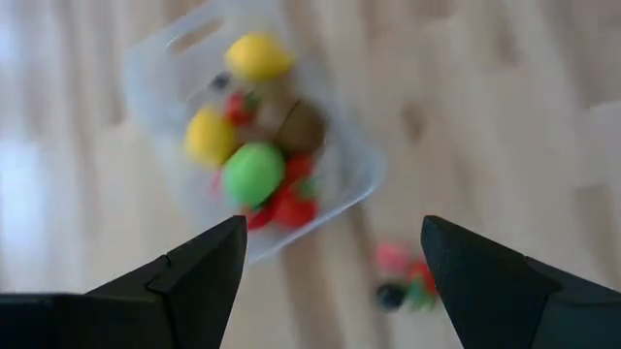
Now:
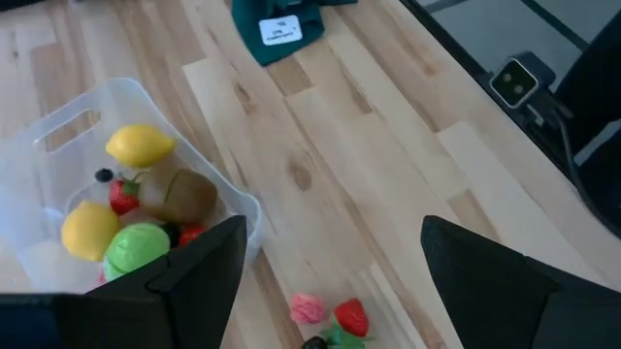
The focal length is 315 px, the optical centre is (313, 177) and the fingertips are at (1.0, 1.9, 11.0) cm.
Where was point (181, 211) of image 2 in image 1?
[294, 142]
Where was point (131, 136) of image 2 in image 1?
[249, 50]
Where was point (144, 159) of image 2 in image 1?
[261, 74]
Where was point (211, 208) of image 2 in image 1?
[321, 142]
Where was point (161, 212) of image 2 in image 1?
[276, 138]
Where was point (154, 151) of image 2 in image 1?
[272, 68]
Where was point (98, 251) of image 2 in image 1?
[218, 160]
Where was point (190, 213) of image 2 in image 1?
[302, 144]
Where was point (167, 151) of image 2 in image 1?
[285, 69]
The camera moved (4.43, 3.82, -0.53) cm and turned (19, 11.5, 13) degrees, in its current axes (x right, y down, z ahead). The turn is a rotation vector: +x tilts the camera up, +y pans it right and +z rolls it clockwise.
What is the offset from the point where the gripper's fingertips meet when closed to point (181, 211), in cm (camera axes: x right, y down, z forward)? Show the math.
Match in image 1: (294, 142)
Lens distortion: small
Corrected for the turn = (294, 142) rotated by (-19, -11.5, -13) degrees = (232, 261)
Parallax in x = 232 - 181 = 51 px
Pixels from centre = 232 - 313 = -81 px
Depth = (focal length * move right - pixels from centre * move ahead) / parallax = (315 * 4.43 - (-81) * (-0.53)) / 51 = (1395.45 - 42.93) / 51 = 1352.52 / 51 = 26.5 cm
Right of the camera = (x - centre x) * depth / focal length = (181 - 313) * 26.5 / 315 = -11.1 cm
Down from the camera = (y - centre y) * depth / focal length = (211 - 177) * 26.5 / 315 = 2.9 cm
From the fingertips = (right, down, depth) - fingertips = (-11.1, 2.9, 26.5) - (1.0, 1.9, 11.0) = (-12.1, 1.0, 15.5) cm
Is that point where the fingertips would close? no
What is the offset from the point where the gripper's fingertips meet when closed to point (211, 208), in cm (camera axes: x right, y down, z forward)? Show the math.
Match in image 1: (321, 142)
Lens distortion: small
Corrected for the turn = (321, 142) rotated by (-19, -11.5, -13) degrees = (261, 254)
Parallax in x = 261 - 211 = 50 px
Pixels from centre = 261 - 313 = -52 px
Depth = (focal length * move right - pixels from centre * move ahead) / parallax = (315 * 4.43 - (-52) * (-0.53)) / 50 = (1395.45 - 27.56) / 50 = 1367.89 / 50 = 27.4 cm
Right of the camera = (x - centre x) * depth / focal length = (211 - 313) * 27.4 / 315 = -8.9 cm
Down from the camera = (y - centre y) * depth / focal length = (208 - 177) * 27.4 / 315 = 2.7 cm
From the fingertips = (right, down, depth) - fingertips = (-8.9, 2.7, 27.4) - (1.0, 1.9, 11.0) = (-9.9, 0.8, 16.4) cm
Is that point where the fingertips would close? no
